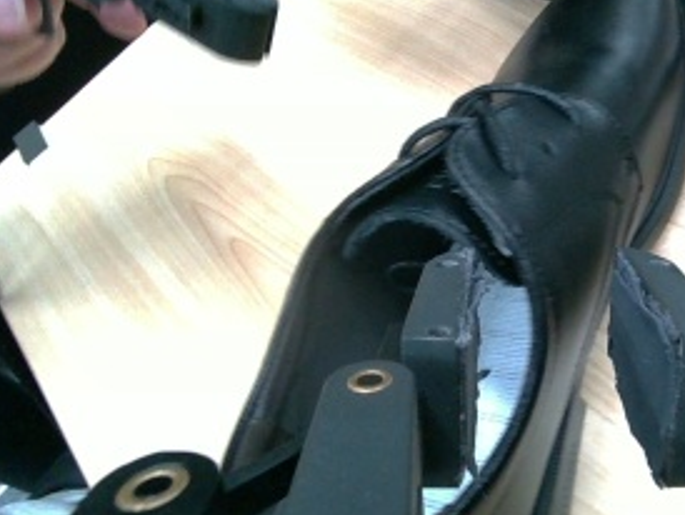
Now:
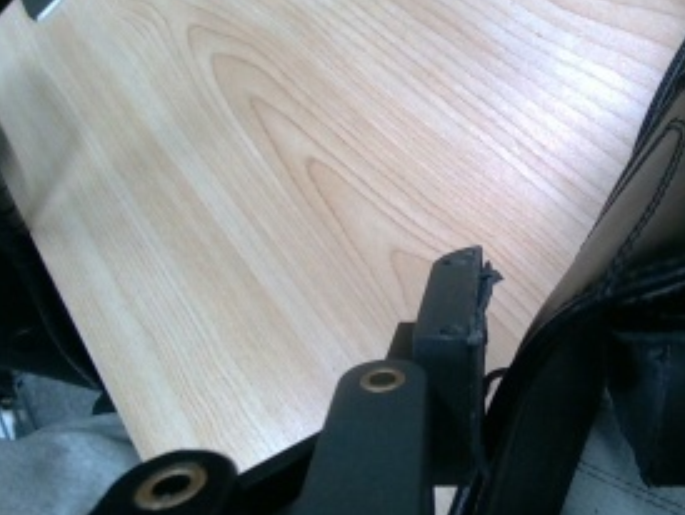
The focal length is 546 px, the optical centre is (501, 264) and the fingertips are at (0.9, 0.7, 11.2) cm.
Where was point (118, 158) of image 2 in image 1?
[86, 255]
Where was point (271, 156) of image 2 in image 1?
[205, 240]
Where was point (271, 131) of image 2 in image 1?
[205, 223]
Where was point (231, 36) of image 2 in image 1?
[180, 162]
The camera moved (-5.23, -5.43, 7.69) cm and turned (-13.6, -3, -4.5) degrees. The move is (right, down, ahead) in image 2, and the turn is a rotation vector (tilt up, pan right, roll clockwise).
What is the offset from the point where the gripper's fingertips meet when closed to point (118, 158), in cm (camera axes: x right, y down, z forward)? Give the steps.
Same point in image 1: (86, 255)
Lens distortion: small
With the camera's turn undone = (86, 255) rotated by (13.6, 3, 4.5) degrees = (121, 93)
Disparity in y = 93 - 158 = -65 px
Pixels from centre = 93 - 264 = -171 px
Depth = (focal length * move down - pixels from centre * move ahead) / disparity = (546 * (-5.43) - (-171) * 7.69) / (-65) = (-2964.78 - (-1314.99)) / (-65) = -1649.79 / (-65) = 25.4 cm
Right of the camera ~ -18.0 cm
Down from the camera ~ -5.0 cm
Offset = (right, down, depth) - fingertips = (-18.0, -5.0, 25.4) - (0.9, 0.7, 11.2) = (-18.9, -5.7, 14.2) cm
Between the fingers? no
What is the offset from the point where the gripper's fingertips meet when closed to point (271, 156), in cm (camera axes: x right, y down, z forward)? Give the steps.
Same point in image 1: (205, 240)
Lens distortion: small
With the camera's turn undone = (205, 240) rotated by (13.6, 3, 4.5) degrees = (237, 86)
Disparity in y = 86 - 156 = -70 px
Pixels from centre = 86 - 264 = -178 px
Depth = (focal length * move down - pixels from centre * move ahead) / disparity = (546 * (-5.43) - (-178) * 7.69) / (-70) = (-2964.78 - (-1368.82)) / (-70) = -1595.96 / (-70) = 22.8 cm
Right of the camera = (x - centre x) * depth / focal length = (271 - 501) * 22.8 / 546 = -9.6 cm
Down from the camera = (y - centre y) * depth / focal length = (156 - 264) * 22.8 / 546 = -4.5 cm
Offset = (right, down, depth) - fingertips = (-9.6, -4.5, 22.8) - (0.9, 0.7, 11.2) = (-10.5, -5.2, 11.6) cm
Between the fingers? no
